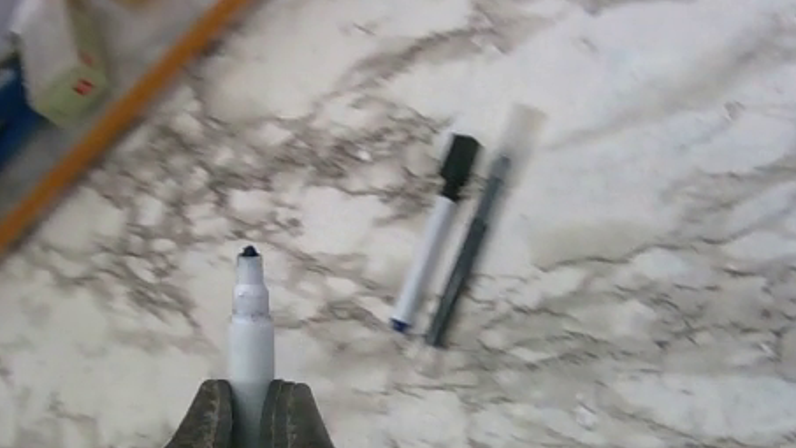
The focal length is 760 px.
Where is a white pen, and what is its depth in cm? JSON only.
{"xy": [461, 153], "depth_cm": 38.7}
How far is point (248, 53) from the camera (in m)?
0.520
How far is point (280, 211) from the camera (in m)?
0.460
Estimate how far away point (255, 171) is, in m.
0.483
